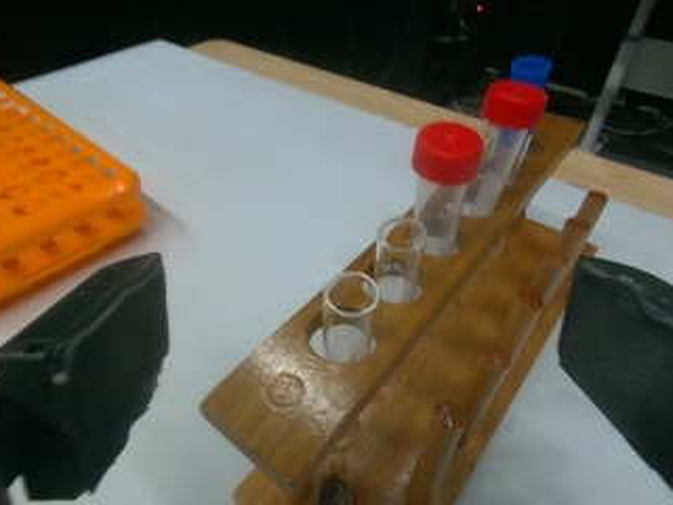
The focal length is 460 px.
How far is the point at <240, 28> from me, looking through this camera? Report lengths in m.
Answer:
1.550 m.
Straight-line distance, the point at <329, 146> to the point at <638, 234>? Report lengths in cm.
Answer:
24.1 cm.
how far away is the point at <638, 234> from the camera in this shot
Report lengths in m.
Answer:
0.317 m.
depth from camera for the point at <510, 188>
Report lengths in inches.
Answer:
8.0 in.
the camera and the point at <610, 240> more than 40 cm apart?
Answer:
No.
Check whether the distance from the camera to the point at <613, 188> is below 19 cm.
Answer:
No.
